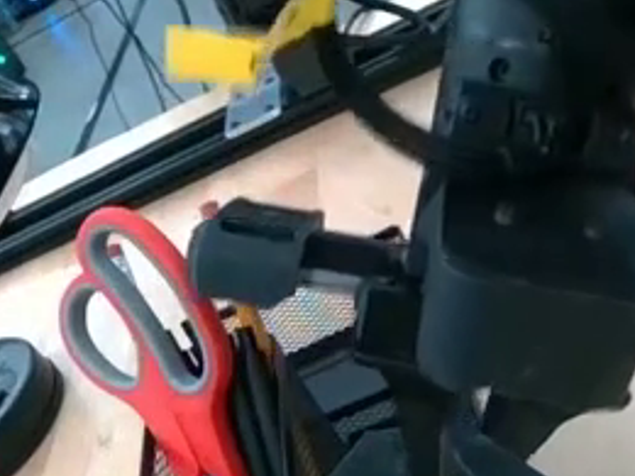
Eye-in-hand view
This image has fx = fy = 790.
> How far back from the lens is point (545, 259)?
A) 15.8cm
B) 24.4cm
A) 15.8cm
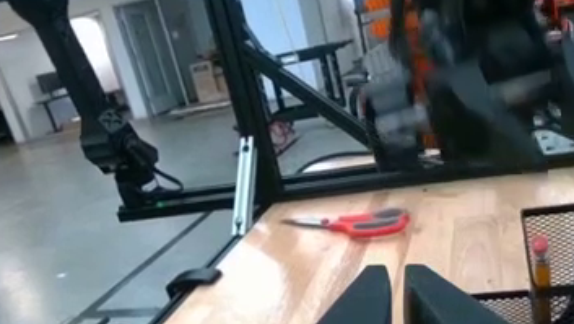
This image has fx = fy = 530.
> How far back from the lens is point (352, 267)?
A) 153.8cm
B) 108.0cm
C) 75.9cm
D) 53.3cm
D) 53.3cm
